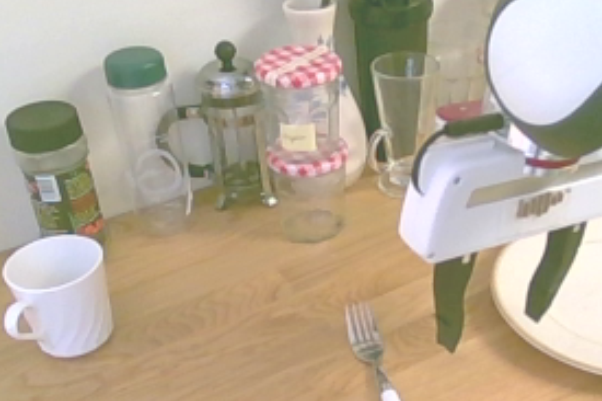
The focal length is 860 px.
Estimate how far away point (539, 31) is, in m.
0.403
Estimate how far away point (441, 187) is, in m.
0.548
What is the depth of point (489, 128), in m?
0.558
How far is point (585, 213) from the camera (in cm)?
64.2
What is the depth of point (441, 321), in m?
0.662
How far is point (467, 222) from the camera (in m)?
0.578
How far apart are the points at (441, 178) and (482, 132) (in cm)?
4.4
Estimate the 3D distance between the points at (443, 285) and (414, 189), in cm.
9.9
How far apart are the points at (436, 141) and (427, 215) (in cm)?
4.8
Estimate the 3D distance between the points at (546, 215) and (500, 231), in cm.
4.1
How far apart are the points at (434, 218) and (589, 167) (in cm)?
13.6
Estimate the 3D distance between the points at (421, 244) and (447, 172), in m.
0.054
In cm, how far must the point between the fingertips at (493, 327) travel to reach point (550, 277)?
6.1
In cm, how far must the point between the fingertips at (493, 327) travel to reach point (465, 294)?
7.2
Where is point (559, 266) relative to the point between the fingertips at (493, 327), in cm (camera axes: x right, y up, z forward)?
4.9, 4.9, -1.8
